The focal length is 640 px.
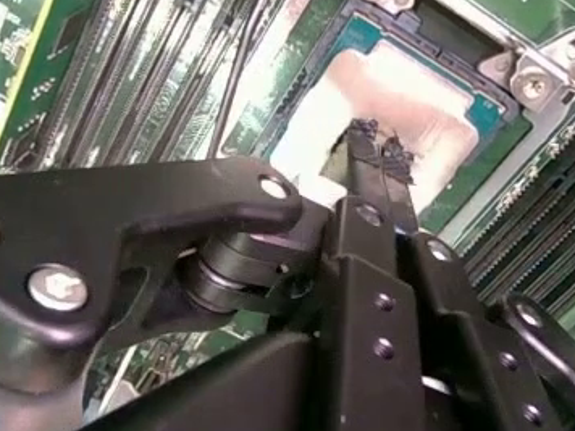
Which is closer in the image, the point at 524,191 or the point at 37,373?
the point at 37,373

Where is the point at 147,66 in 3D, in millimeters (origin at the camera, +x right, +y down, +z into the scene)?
(-35, -37, 163)

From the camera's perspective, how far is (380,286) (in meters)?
0.096

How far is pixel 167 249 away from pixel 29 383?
1.31 inches

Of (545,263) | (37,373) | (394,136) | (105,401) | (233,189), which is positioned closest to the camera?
(37,373)

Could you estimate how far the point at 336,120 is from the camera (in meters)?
0.160

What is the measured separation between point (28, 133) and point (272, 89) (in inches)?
2.45

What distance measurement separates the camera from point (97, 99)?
16.8 centimetres

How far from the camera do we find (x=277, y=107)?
0.166 m

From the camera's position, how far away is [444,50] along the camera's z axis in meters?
0.155

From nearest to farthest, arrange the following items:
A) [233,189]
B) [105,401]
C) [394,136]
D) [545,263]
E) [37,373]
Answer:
[37,373]
[233,189]
[394,136]
[545,263]
[105,401]

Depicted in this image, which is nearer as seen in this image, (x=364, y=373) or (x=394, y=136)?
(x=364, y=373)

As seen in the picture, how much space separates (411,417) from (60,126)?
0.134 meters

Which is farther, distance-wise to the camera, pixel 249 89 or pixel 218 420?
pixel 249 89

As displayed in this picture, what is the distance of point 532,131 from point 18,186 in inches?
5.04

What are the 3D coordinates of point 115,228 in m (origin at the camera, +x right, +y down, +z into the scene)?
(-0.022, 0.002, 0.084)

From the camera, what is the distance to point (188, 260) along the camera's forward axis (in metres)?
0.110

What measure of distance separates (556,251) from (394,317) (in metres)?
0.111

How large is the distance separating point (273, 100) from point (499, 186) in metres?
0.066

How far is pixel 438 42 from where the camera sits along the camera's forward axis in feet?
0.506

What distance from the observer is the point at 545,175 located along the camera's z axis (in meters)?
0.171

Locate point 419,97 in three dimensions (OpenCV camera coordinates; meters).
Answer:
(0.032, -0.029, 0.155)

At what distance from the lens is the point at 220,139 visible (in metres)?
0.171
